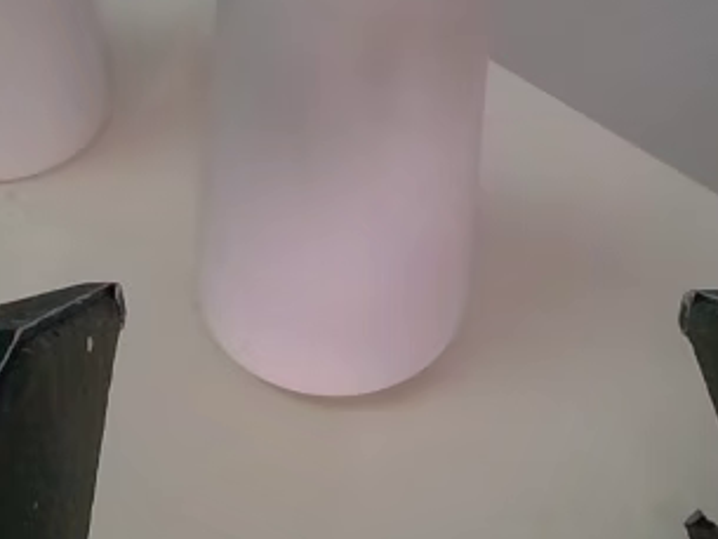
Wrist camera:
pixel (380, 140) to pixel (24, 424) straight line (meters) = 0.147
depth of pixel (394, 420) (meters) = 0.265
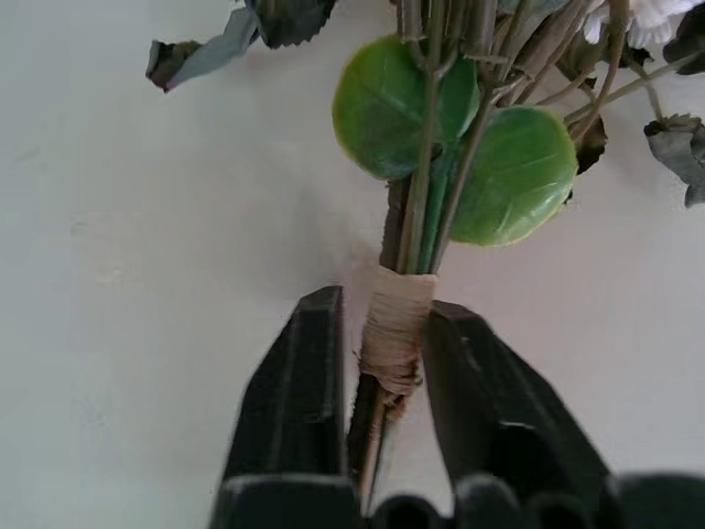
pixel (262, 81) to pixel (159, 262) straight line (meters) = 0.060
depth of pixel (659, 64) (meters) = 0.132
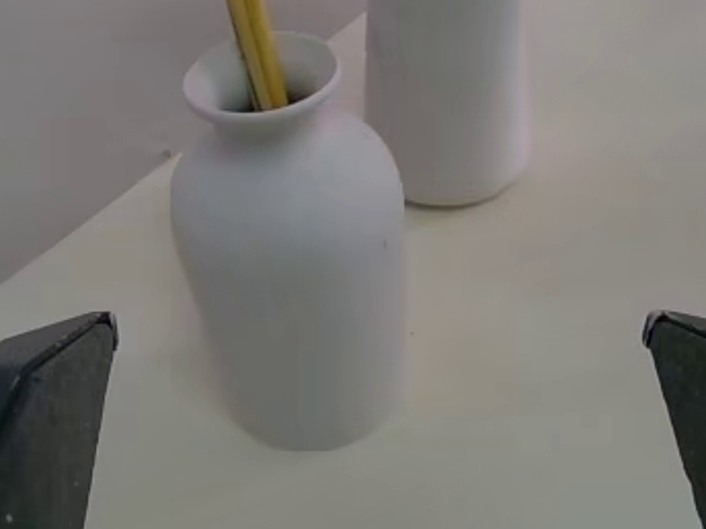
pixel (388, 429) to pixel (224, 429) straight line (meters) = 0.063
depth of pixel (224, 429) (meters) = 0.308
